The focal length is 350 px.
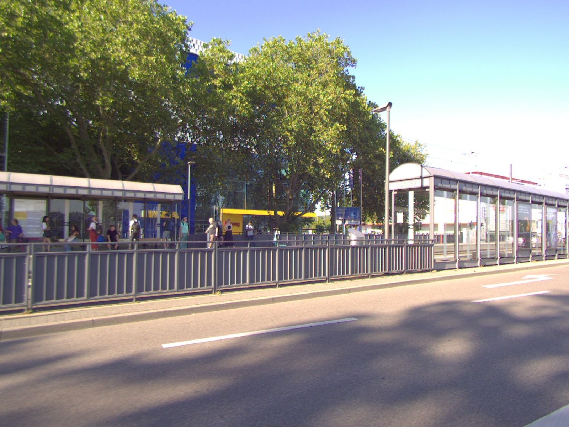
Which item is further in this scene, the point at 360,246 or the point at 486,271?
the point at 486,271

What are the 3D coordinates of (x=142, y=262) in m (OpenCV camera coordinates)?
(-2.38, 0.79, 5.83)

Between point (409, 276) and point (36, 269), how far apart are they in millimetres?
7929

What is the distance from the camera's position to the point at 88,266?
5.40 meters

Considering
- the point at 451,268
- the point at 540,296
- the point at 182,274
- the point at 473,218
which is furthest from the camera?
the point at 473,218

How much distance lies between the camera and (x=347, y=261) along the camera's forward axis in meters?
8.58

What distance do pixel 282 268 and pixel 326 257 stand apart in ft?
3.95

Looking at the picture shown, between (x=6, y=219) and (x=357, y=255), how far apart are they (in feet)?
48.6

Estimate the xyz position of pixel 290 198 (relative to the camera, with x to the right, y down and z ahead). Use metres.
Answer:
(0.58, -1.53, 37.89)

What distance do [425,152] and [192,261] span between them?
56194 millimetres

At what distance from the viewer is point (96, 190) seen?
1518cm

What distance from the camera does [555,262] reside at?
14.6 meters

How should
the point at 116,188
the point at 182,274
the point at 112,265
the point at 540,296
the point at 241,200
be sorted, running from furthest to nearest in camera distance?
the point at 241,200
the point at 116,188
the point at 540,296
the point at 182,274
the point at 112,265

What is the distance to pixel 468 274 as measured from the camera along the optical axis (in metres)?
10.4

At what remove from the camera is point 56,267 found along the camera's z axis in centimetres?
514

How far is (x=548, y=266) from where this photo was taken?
13104mm

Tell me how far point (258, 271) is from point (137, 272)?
2.36m

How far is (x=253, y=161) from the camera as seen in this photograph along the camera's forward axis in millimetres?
33518

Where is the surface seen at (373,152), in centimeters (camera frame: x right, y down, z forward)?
(959, -631, 3779)

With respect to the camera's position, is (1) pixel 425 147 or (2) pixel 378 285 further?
(1) pixel 425 147

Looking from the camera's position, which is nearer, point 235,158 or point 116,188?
point 116,188

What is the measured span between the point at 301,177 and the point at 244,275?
107 feet

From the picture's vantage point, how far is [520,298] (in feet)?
23.8
